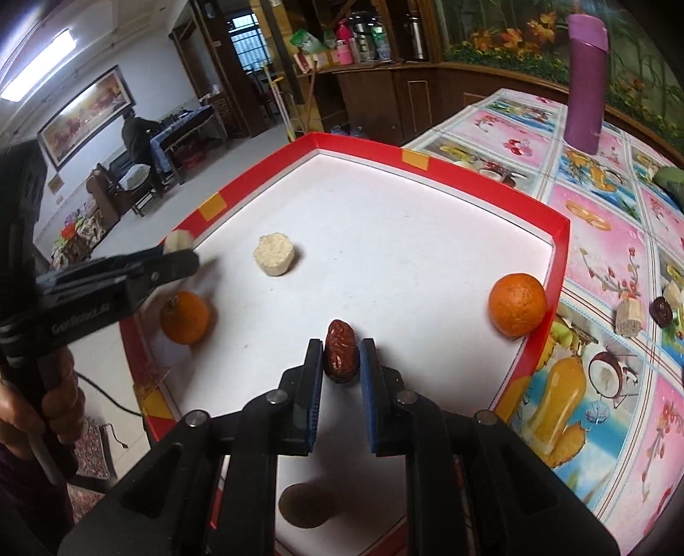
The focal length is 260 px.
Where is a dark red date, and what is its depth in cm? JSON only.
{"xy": [340, 351], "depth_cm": 11.3}
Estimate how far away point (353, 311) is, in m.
0.15
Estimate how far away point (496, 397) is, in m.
0.10
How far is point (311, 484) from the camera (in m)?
0.09
